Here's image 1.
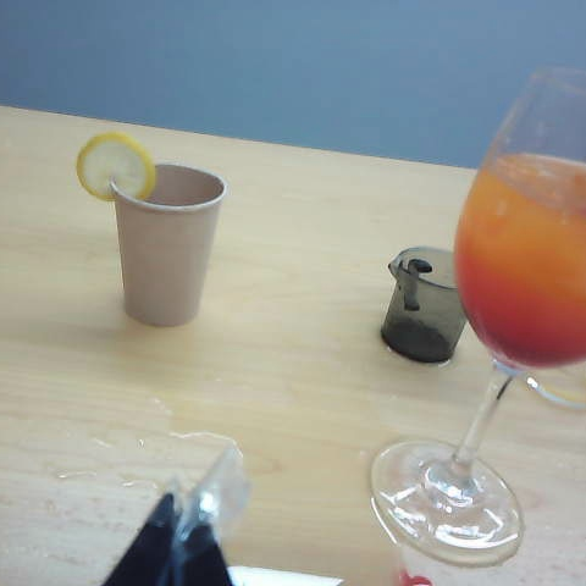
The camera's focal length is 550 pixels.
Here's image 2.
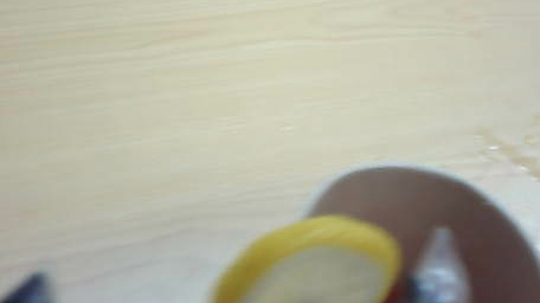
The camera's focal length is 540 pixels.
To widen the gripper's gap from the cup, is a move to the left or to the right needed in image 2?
Left.
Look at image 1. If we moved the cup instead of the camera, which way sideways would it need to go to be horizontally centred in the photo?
Right.
